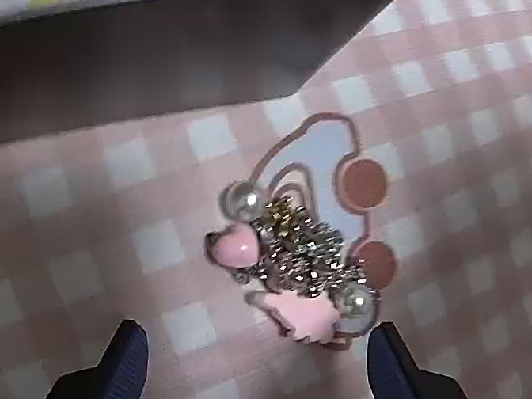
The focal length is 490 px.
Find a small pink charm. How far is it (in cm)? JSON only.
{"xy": [237, 247], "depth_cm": 13.1}
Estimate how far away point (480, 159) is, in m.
0.160
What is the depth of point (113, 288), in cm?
12.4
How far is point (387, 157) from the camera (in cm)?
14.9
